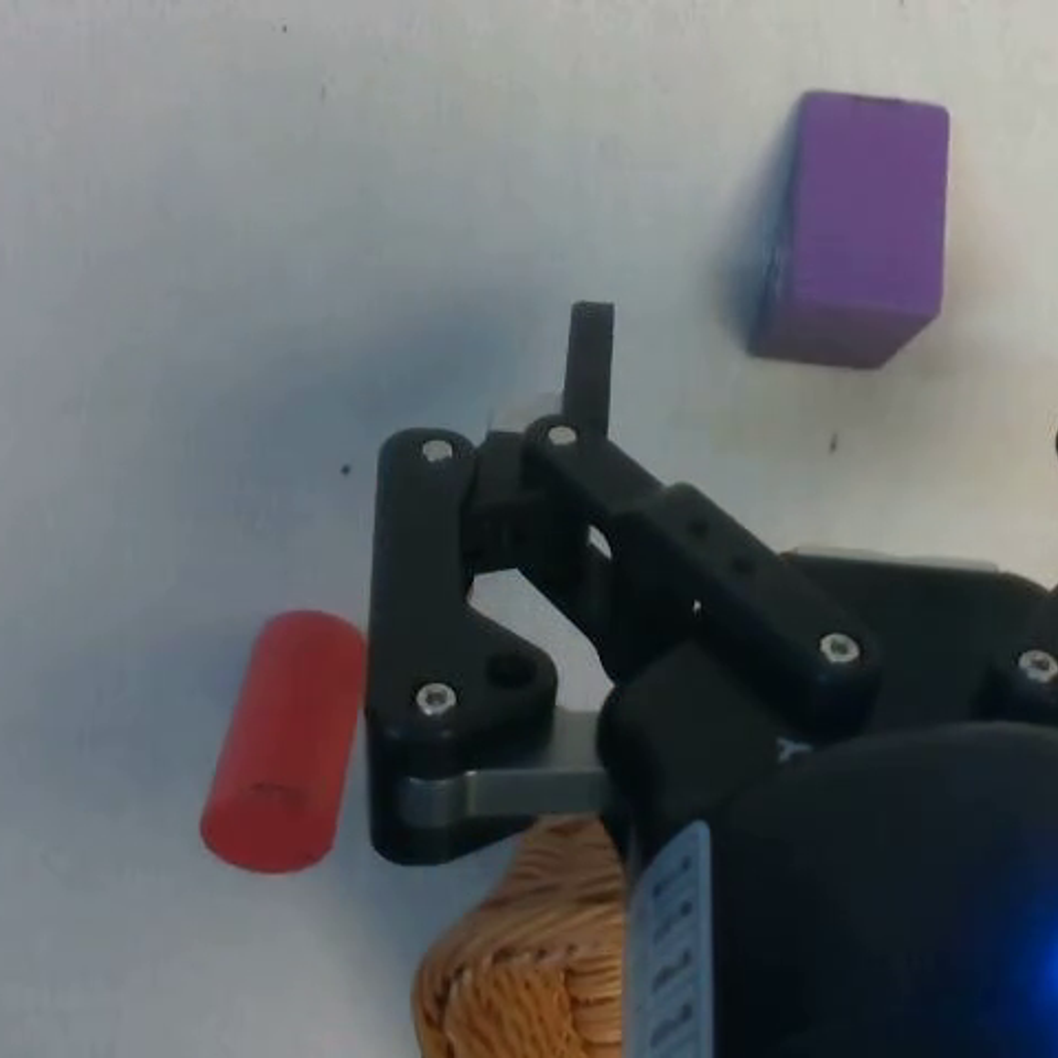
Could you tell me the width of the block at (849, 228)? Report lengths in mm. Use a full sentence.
To grasp the block at (849, 228), the gripper must open about 30 mm.
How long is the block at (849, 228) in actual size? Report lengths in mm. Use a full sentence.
Along its longest axis, the block at (849, 228) measures 56 mm.
